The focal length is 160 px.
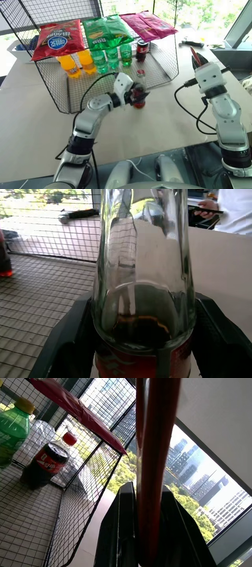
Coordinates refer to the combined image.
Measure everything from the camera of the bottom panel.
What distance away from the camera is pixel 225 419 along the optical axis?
2.345 feet

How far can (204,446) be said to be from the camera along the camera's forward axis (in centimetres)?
80.9

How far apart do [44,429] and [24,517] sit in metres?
0.31

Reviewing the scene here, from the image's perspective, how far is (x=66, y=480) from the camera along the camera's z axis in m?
0.45

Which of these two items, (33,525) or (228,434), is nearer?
(33,525)

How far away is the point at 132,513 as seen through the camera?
6.7 centimetres

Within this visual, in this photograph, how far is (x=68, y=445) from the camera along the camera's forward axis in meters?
0.34

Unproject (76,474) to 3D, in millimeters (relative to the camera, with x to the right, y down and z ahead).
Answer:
(-136, 8, 456)

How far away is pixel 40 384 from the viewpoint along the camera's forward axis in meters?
0.17

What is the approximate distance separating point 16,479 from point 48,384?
10.18 inches

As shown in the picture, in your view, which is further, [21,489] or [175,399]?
[21,489]

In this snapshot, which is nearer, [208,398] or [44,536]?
[44,536]

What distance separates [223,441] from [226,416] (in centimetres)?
12.5

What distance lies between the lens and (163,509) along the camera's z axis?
0.222 ft

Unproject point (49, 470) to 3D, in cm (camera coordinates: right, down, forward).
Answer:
(-16.1, -0.3, 33.7)

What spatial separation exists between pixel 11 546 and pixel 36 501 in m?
0.12

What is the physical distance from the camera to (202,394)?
67.1 cm
